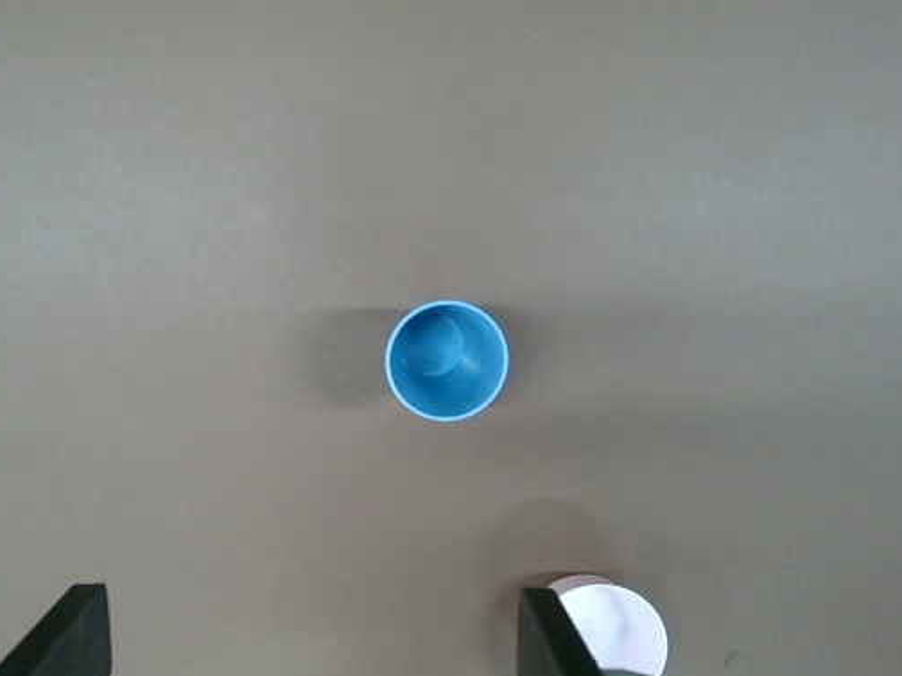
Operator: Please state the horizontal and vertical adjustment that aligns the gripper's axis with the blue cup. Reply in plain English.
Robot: 8.6 cm to the right and 3.3 cm up in the gripper's frame.
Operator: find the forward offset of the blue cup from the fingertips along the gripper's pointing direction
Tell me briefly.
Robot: Roughly 41.7 cm.
